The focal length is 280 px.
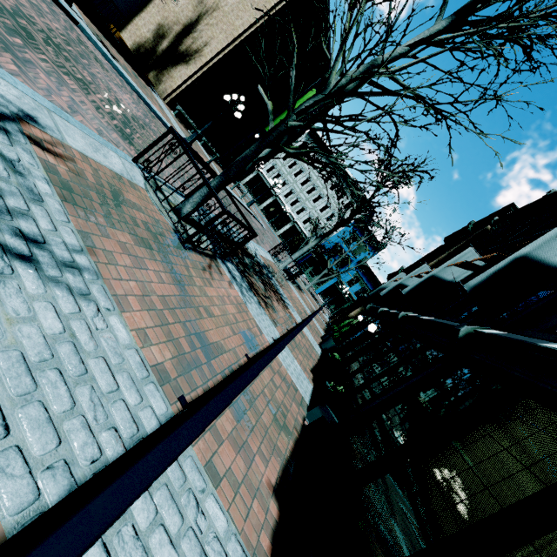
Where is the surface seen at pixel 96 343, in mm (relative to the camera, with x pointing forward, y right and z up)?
(2170, -1421, -505)

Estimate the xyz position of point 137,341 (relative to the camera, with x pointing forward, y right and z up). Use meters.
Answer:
(2.60, -1.32, -0.59)

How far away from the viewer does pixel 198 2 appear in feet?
54.8

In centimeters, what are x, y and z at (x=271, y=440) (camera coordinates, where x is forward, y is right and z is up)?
(367, -10, -214)

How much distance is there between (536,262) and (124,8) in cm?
2478

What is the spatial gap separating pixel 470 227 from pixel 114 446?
2885 centimetres

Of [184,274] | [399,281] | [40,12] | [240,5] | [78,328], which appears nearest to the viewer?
[78,328]

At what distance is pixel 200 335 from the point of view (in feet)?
12.2

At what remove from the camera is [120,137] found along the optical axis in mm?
6125

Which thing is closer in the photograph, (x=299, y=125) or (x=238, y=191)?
(x=299, y=125)

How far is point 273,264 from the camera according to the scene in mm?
15781

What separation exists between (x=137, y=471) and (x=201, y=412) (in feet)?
1.19

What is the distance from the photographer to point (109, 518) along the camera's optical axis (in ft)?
2.00

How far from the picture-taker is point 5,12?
15.8ft

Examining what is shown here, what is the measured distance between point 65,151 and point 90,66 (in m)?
6.22

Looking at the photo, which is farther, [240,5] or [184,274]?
[240,5]

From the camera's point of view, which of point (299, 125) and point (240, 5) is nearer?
point (299, 125)

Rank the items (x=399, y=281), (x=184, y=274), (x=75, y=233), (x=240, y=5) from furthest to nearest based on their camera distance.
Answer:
(x=240, y=5) → (x=399, y=281) → (x=184, y=274) → (x=75, y=233)

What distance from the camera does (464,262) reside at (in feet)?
29.2

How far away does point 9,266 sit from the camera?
1.93 meters

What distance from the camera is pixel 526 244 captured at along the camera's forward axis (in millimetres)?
5637

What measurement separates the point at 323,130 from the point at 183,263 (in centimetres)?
325

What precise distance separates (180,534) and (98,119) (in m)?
6.88
